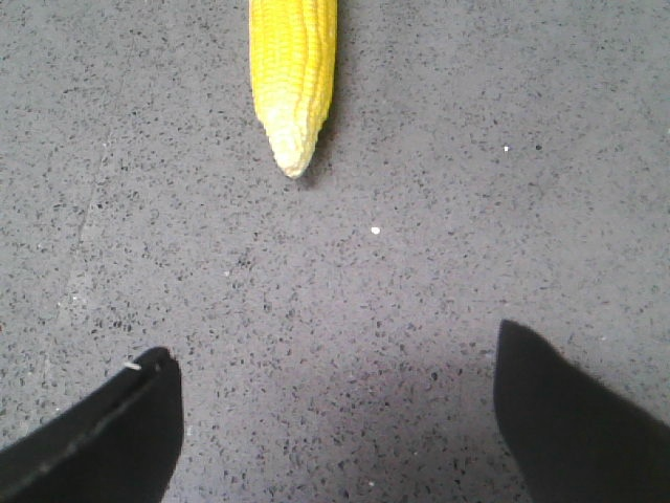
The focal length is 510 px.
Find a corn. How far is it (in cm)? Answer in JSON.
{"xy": [291, 31], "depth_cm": 26.4}
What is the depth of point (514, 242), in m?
0.258
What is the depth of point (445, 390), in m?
0.228
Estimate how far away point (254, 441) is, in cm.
22.0
